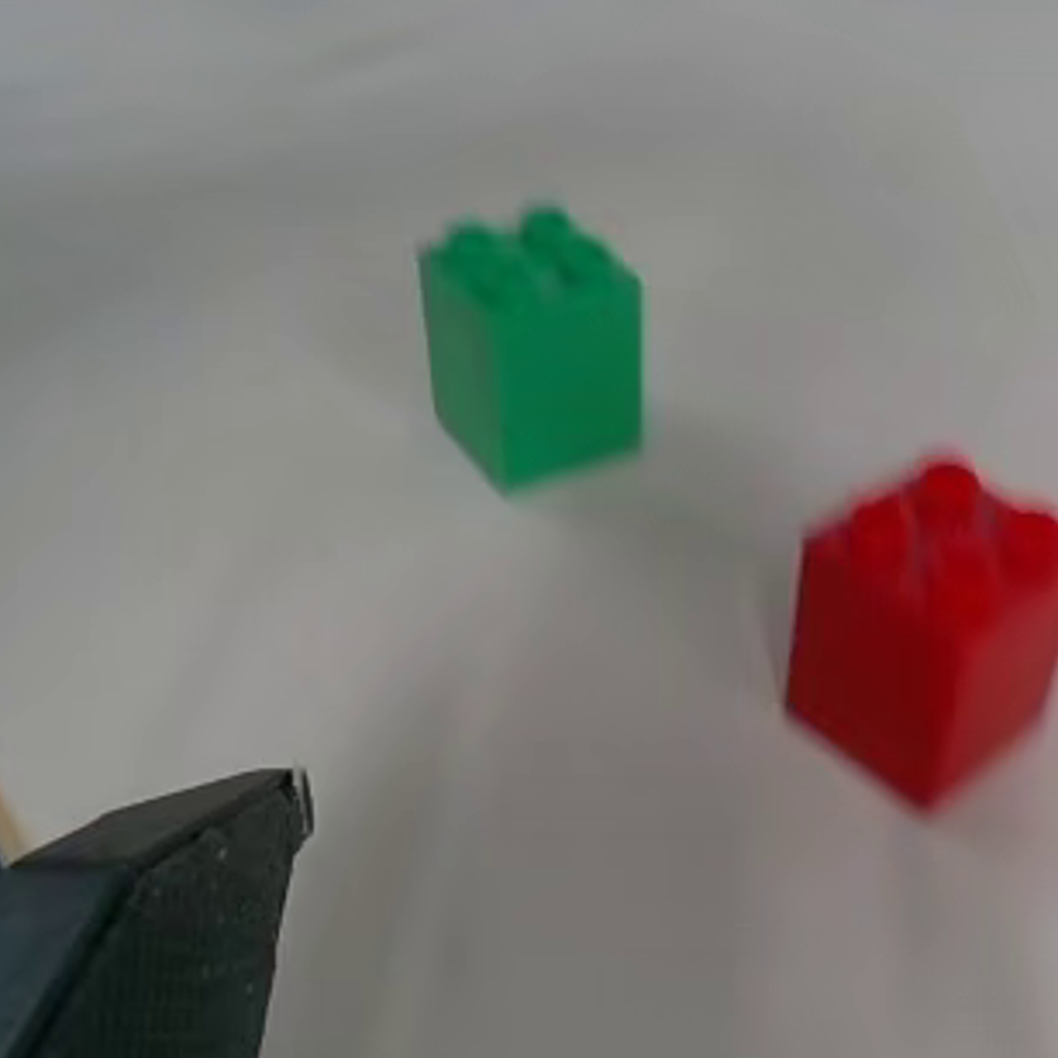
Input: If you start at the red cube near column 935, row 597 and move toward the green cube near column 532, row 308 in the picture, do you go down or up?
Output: up
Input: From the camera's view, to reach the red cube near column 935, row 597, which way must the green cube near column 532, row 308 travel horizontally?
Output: right
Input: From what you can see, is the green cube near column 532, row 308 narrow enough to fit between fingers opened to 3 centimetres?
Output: no
